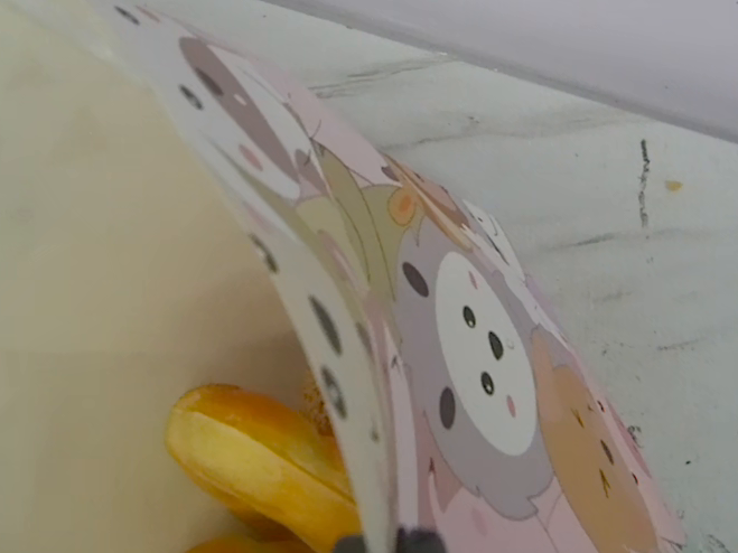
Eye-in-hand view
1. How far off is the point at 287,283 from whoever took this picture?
9.3 centimeters.
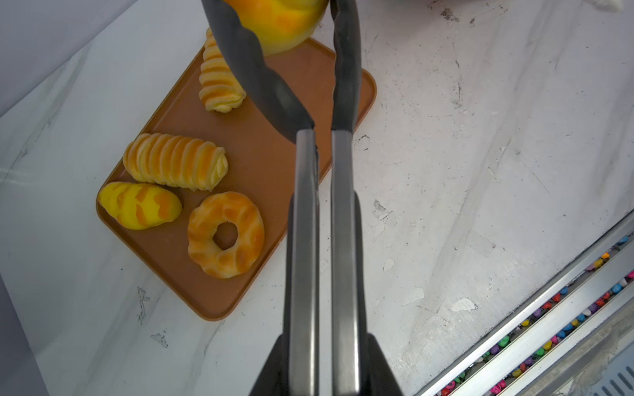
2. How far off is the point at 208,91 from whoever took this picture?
36.6 centimeters.
